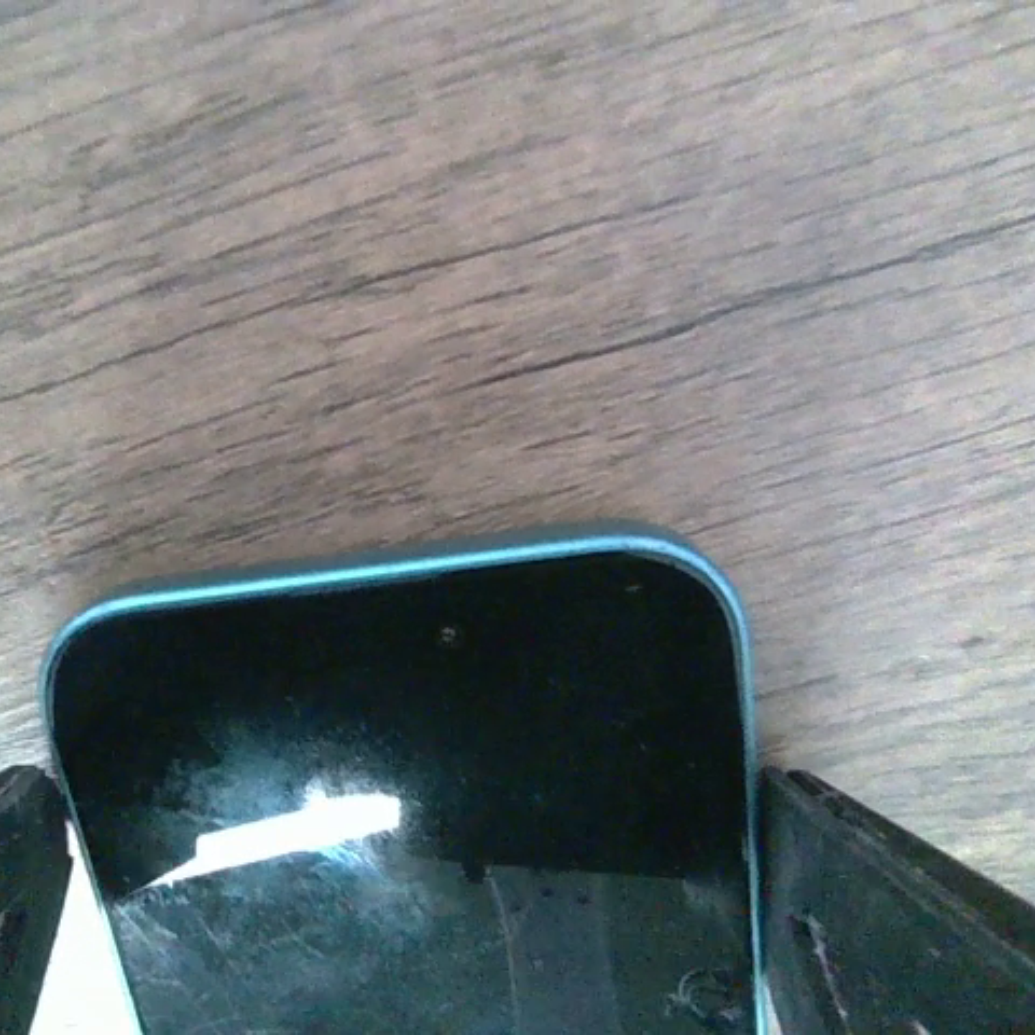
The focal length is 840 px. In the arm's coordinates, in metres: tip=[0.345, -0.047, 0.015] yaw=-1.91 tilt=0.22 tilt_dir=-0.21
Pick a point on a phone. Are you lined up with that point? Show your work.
Phone: pixel (432, 788)
Where the gripper would land: (406, 821)
Gap right in the picture ≈ 0.003 m
Gap up in the picture ≈ 0.007 m
Picture right, in the arm's axes = (cos(yaw), sin(yaw)) = (cos(-1.91), sin(-1.91)) = (-0.333, -0.943)
Picture up, in the arm's axes = (-sin(yaw), cos(yaw)) = (0.943, -0.333)
Move = gap right × picture right + gap up × picture up = 0.003 × (-0.333, -0.943) + 0.007 × (0.943, -0.333) = (0.006, -0.005) m
Goal = tip + move = (0.345, -0.047) + (0.006, -0.005) = (0.351, -0.052) m
Length of the move = √(0.006² + (-0.005)²) = 0.008 m
Lined up (within 0.02 m)? 0.008 < 0.02, so yes
